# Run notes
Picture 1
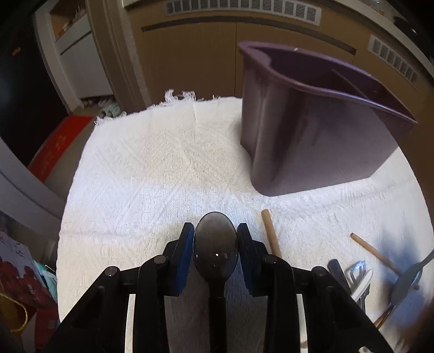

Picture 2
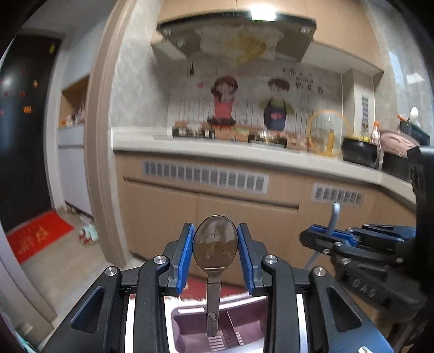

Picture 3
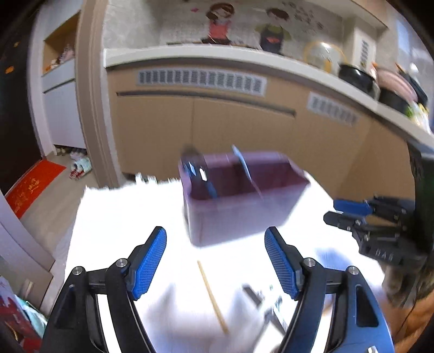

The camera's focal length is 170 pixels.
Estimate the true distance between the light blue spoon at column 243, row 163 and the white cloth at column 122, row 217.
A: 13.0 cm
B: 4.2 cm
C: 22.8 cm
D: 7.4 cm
C

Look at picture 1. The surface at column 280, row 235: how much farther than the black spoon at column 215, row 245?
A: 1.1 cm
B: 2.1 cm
B

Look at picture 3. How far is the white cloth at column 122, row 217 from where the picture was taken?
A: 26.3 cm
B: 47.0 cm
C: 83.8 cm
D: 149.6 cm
A

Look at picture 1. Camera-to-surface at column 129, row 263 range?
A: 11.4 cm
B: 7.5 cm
A

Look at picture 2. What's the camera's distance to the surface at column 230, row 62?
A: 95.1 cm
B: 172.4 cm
A

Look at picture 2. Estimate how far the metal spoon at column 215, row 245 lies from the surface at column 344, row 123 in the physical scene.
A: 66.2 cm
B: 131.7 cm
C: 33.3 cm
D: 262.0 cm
B

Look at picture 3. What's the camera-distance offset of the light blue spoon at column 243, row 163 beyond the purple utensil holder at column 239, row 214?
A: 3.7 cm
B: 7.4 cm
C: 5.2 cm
A

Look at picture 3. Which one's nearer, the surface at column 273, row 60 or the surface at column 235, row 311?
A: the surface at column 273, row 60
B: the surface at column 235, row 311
B

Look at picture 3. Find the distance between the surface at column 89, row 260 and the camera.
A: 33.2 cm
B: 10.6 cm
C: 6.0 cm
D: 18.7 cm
D

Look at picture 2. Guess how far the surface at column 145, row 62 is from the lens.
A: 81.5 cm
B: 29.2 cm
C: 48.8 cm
A

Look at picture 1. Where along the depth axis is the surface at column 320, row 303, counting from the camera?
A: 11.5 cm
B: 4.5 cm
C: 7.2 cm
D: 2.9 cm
B

